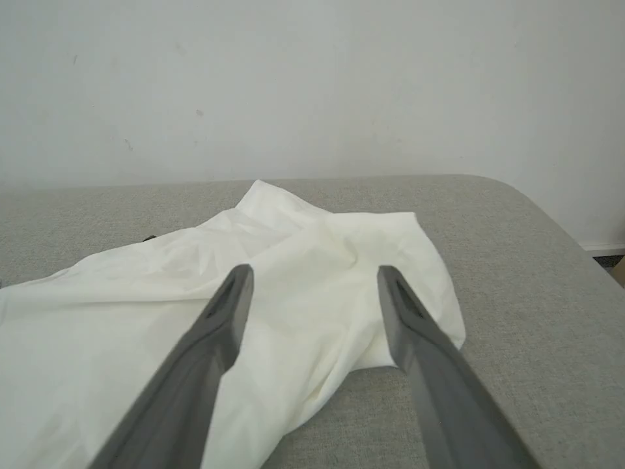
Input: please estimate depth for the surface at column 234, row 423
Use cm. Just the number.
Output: 16.7
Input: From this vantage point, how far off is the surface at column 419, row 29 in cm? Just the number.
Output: 42.8
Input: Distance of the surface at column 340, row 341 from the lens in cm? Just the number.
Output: 20.2
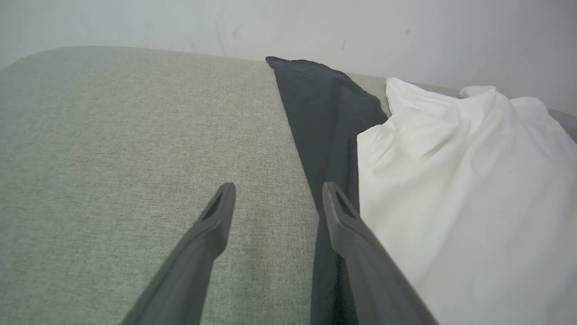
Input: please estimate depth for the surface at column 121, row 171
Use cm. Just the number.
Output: 16.5
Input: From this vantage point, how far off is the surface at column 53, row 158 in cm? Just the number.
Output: 16.8
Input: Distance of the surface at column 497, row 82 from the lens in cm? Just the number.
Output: 54.5
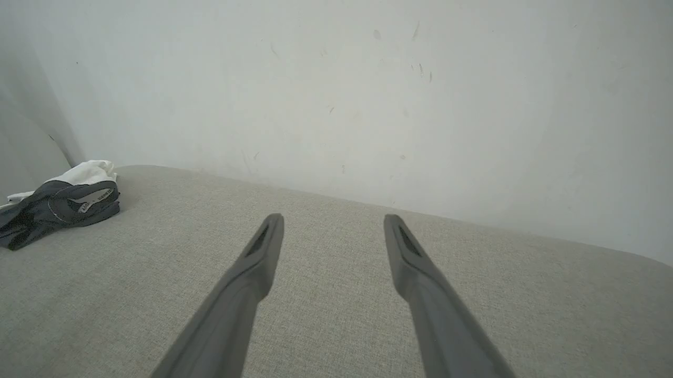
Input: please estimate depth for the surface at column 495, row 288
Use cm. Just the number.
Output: 27.9
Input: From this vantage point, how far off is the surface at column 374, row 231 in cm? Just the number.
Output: 36.3
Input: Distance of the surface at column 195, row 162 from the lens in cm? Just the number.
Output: 73.8
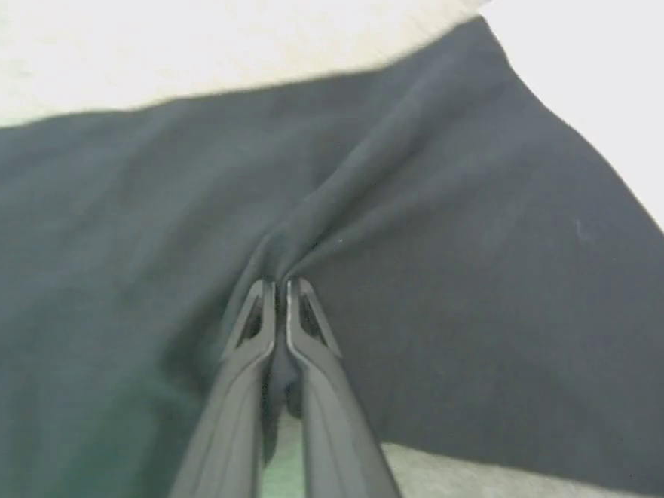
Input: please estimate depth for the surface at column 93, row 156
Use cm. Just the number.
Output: 10.8
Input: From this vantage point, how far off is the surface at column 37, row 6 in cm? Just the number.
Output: 16.0
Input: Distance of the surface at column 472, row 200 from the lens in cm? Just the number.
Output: 12.8
